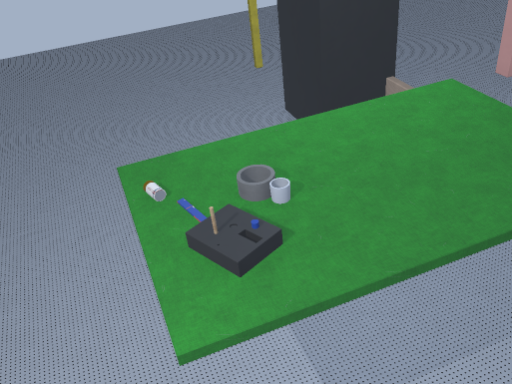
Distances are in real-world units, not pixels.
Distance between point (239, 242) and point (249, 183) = 22 centimetres
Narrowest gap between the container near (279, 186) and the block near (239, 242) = 10 centimetres
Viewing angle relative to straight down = 57 degrees
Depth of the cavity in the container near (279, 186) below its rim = 4 centimetres
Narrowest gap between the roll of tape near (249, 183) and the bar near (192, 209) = 11 centimetres
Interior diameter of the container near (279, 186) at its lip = 4 centimetres
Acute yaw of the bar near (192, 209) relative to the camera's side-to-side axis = 54 degrees
